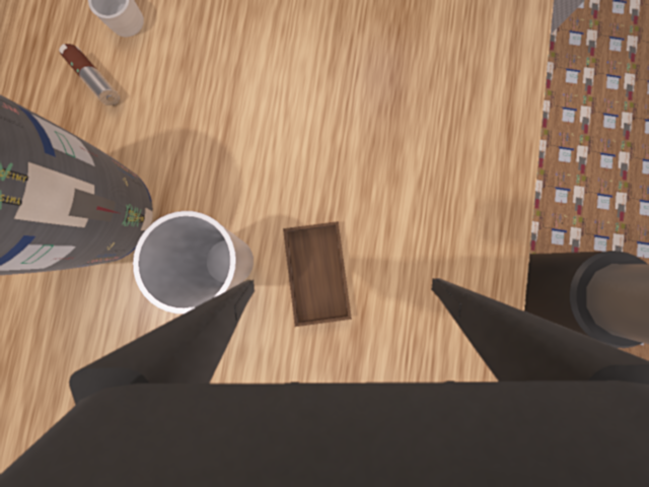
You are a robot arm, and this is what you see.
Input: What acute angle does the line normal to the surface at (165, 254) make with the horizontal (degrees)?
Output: Roughly 8°
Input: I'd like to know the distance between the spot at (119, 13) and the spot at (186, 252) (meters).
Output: Roughly 0.25 m
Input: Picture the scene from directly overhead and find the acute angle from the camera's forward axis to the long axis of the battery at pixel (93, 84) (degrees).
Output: Roughly 42°
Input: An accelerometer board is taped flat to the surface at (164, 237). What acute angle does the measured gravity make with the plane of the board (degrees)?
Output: Roughly 8°
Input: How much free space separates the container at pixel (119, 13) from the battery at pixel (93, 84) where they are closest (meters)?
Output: Roughly 0.04 m
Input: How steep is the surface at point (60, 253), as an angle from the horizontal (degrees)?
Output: Roughly 87°
